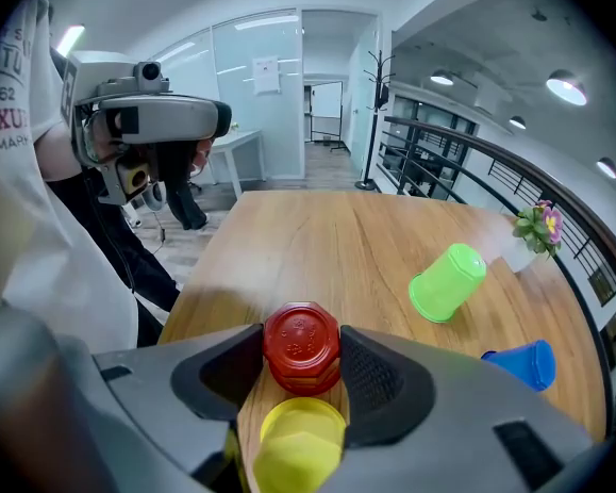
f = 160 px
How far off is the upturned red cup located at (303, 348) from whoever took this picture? Around 8.1 cm
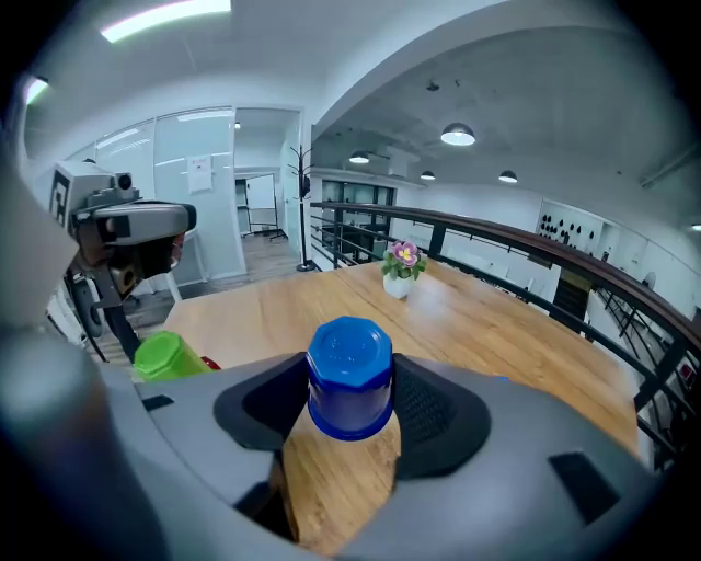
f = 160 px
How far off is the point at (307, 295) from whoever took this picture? Around 43.1 cm
